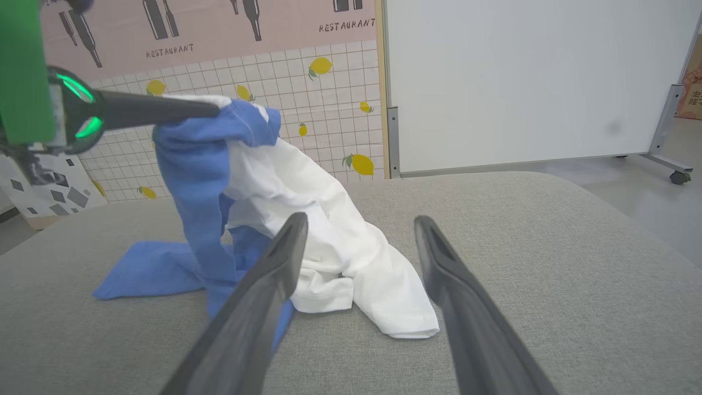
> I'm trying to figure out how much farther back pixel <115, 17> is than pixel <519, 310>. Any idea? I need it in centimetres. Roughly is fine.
57cm
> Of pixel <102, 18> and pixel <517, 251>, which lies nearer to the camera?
pixel <517, 251>
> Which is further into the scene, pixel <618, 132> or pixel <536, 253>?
pixel <618, 132>
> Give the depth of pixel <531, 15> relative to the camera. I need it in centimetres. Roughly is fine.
91cm
